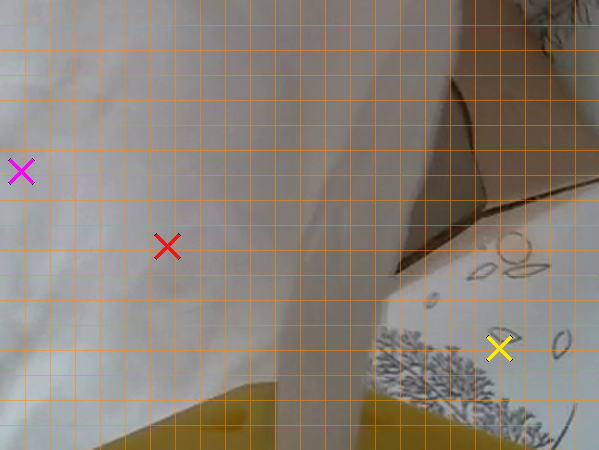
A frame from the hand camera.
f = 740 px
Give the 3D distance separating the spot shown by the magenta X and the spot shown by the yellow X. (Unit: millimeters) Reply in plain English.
approx 142 mm
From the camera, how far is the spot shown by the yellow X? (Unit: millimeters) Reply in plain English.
The spot shown by the yellow X sits about 168 mm away.
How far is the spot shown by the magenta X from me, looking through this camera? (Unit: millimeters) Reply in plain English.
That's 216 mm.
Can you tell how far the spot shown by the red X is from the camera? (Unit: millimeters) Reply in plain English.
I'd estimate 191 mm.
